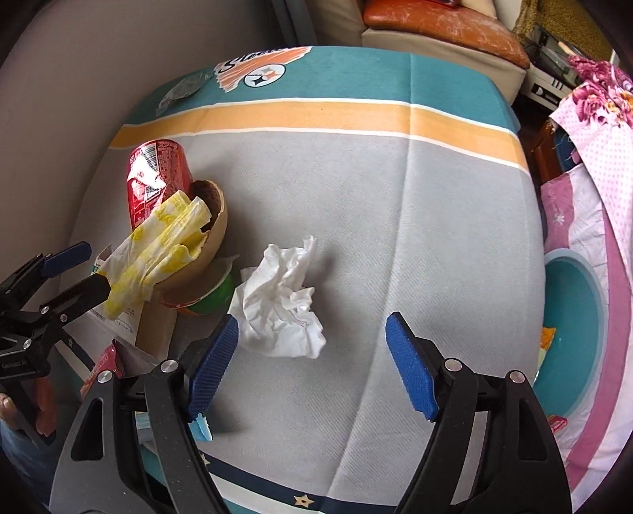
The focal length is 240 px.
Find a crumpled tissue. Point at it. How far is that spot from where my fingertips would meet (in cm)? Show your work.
Where the fingertips would meet: at (314, 322), depth ≈ 12.9 cm
Crumpled tissue: at (281, 312), depth ≈ 13.2 cm
Forward = object depth − fingertip depth = 13.2 − 12.9 = 0.3 cm
Right of the fingertips ≈ -1.9 cm
Down from the fingertips ≈ -0.4 cm
Straight-line distance = √(forward² + right² + down²) = √(0.3² + (-1.9)² + (-0.4)²) = 2.0 cm
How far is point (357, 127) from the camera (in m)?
0.203
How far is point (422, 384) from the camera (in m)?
0.070
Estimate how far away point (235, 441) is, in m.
0.141
